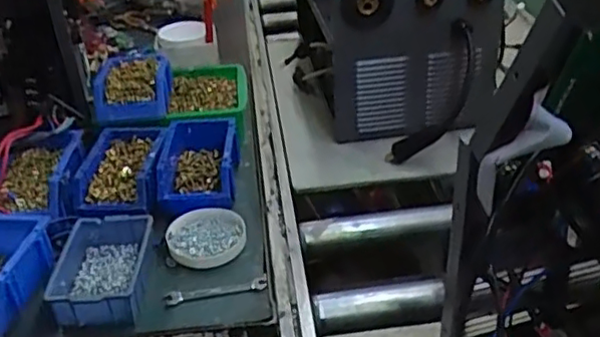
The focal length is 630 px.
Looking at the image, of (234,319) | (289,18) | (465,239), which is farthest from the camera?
(289,18)

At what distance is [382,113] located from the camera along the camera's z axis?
1132mm

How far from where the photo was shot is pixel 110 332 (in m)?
0.726

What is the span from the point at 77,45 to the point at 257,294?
63.6 centimetres

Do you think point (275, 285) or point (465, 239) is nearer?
point (465, 239)

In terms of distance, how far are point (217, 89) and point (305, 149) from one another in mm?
197

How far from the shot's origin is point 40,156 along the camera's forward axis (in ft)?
3.156

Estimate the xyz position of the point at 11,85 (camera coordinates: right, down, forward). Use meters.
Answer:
(-0.496, -0.142, 1.075)

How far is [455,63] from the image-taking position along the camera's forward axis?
1.042m

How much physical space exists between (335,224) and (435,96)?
320mm

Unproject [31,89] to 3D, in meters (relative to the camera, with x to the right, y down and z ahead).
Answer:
(-0.452, -0.133, 1.053)

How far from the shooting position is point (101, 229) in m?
0.830

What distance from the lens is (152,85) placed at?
3.448 ft

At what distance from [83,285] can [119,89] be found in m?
0.374

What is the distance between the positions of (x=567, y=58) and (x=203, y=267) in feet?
1.710

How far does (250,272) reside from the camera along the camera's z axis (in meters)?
0.792

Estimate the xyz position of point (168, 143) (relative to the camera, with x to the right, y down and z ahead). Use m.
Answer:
(-0.205, -0.038, 0.974)

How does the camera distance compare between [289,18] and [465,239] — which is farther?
[289,18]

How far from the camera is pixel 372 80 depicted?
3.528ft

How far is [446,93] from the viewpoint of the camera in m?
1.079

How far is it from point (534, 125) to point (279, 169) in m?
0.647

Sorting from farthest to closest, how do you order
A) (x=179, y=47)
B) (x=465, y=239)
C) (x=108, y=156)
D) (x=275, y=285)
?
(x=179, y=47)
(x=108, y=156)
(x=275, y=285)
(x=465, y=239)

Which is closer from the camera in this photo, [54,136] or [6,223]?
[6,223]
